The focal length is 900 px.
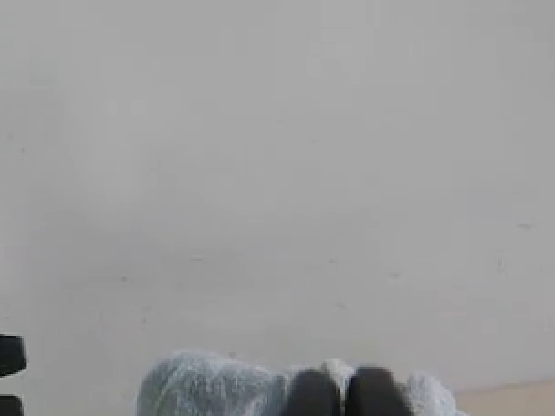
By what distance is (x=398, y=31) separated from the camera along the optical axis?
24.19 inches

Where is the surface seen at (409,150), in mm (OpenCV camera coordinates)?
(95, -41, 640)

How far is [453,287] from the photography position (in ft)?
2.197

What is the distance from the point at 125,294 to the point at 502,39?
34.7 cm

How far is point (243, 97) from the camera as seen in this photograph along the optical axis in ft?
2.127

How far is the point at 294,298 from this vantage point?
0.694m

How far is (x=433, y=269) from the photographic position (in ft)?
2.190

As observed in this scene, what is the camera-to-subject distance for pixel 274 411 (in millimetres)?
516

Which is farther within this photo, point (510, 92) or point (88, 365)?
point (88, 365)

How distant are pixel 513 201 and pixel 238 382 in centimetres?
24.2

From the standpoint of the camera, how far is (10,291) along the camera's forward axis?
731 millimetres

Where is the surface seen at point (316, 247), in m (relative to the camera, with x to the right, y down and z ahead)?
(0.030, 0.030, 0.676)

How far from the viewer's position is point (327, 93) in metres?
0.637

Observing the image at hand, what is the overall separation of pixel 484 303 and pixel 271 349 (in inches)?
6.73

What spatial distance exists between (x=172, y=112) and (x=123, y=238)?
0.357ft

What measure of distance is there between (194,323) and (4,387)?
0.172 meters

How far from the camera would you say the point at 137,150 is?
675 millimetres

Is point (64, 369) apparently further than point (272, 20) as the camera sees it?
Yes

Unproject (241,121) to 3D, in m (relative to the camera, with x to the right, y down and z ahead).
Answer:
(-0.026, -0.063, 0.654)

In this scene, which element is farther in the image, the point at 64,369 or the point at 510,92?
the point at 64,369

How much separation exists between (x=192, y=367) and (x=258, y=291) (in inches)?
5.50
